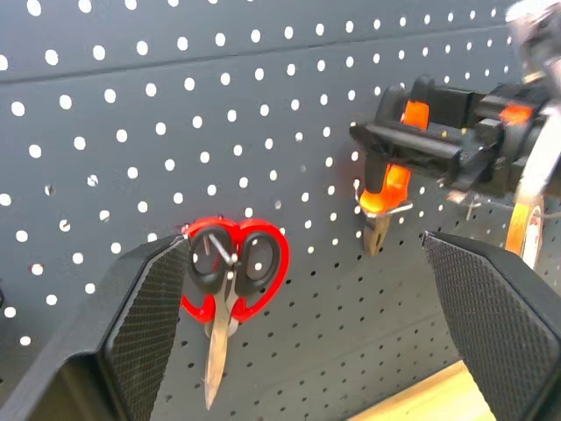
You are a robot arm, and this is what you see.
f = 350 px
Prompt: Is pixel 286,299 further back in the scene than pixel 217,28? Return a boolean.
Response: true

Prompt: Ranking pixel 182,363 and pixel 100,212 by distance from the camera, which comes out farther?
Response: pixel 182,363

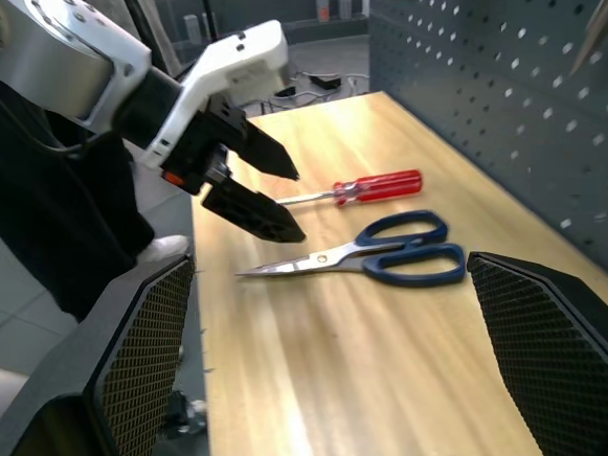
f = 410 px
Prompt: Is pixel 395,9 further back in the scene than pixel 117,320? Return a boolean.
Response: true

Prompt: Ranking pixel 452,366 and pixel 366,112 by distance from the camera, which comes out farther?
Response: pixel 366,112

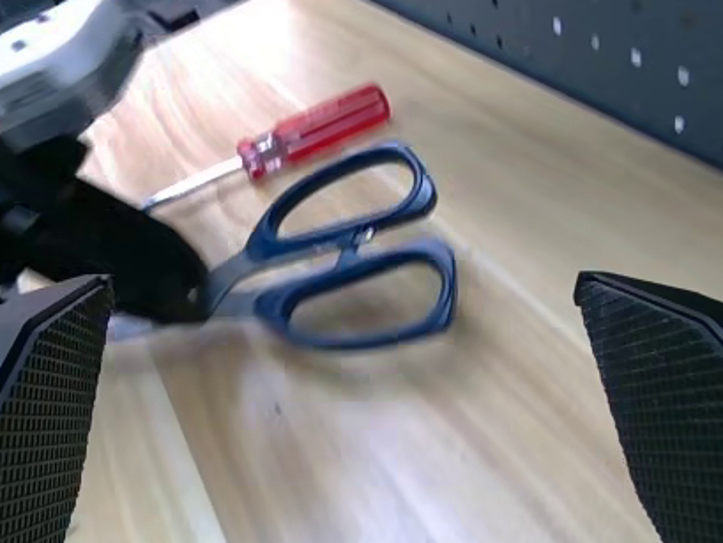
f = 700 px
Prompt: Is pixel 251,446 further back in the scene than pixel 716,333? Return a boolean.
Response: true

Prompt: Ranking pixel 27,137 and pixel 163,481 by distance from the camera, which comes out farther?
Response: pixel 163,481

